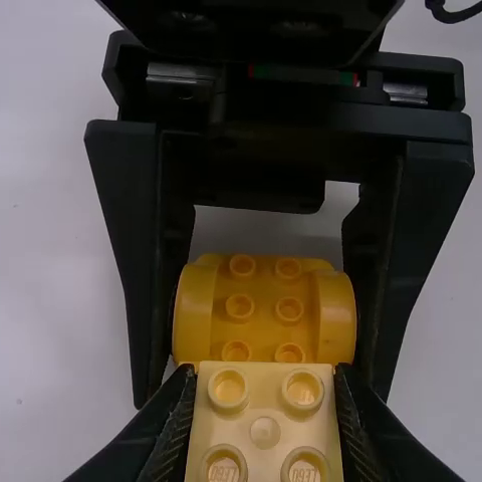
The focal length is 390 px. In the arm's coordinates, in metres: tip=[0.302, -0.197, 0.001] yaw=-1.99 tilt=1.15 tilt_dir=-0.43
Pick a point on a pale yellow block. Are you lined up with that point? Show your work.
Pale yellow block: at (265, 434)
Spot straight below the gripper: (260, 387)
Gap right in the image ≈ 0.001 m
Gap up in the image ≈ -0.012 m
Image right, in the arm's axes = (cos(yaw), sin(yaw)) = (cos(-1.99), sin(-1.99)) = (-0.407, -0.913)
Image up, in the arm's axes = (-sin(yaw), cos(yaw)) = (0.913, -0.407)
Move = gap right × image right + gap up × image up = 0.001 × (-0.407, -0.913) + (-0.012) × (0.913, -0.407) = (-0.011, 0.004) m
Target = tip + move = (0.302, -0.197) + (-0.011, 0.004) = (0.291, -0.193) m
Distance to move = √((-0.011)² + 0.004²) = 0.012 m
Lined up (within 0.02 m)? 0.012 < 0.02, so yes
